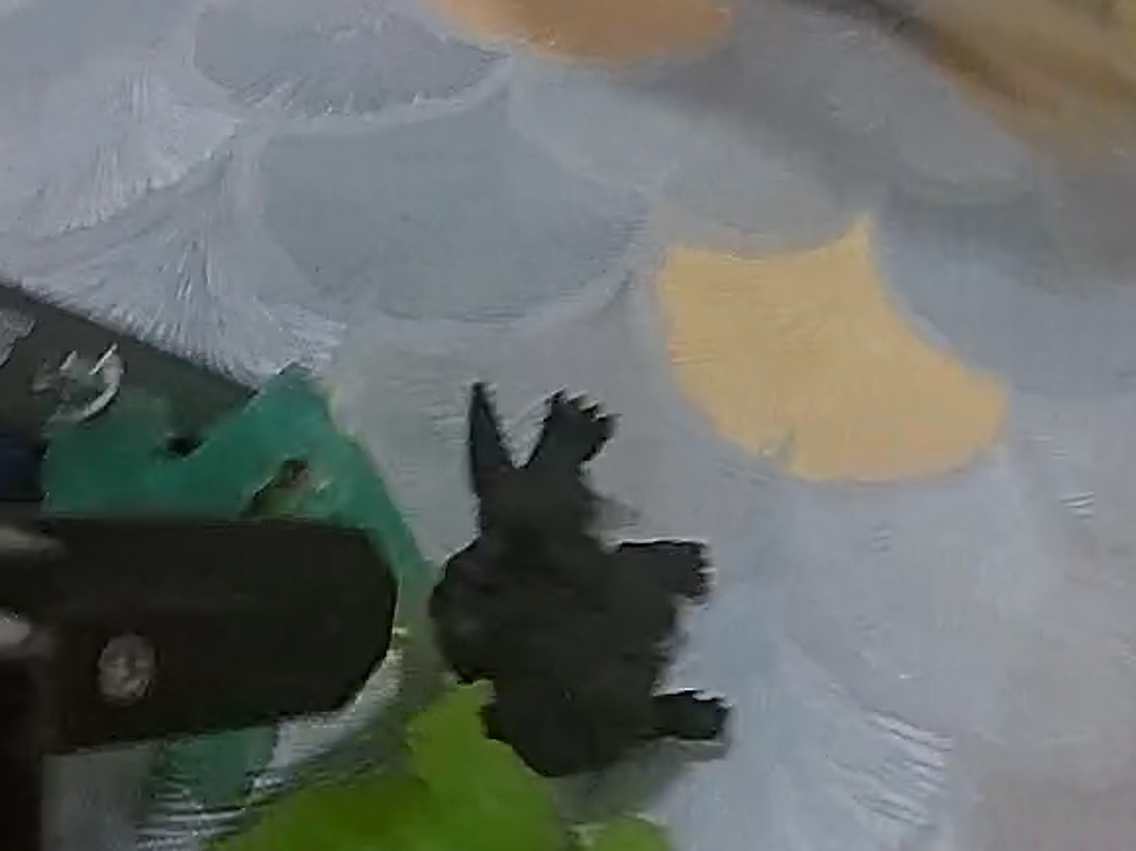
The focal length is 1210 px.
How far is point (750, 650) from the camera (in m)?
0.146
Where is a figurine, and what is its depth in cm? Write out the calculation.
Pixel: (566, 616)
Opposite edges: (545, 411), (594, 769)
Size in pixels = sqrt((594 - 545)^2 + (769 - 411)^2) = 361 px
True size: about 4.3 cm
Depth = focal length * true size / size in pixels = 1210 * 4.3 / 361 = 14.4 cm
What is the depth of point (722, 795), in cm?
13.6
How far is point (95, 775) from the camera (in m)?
0.137
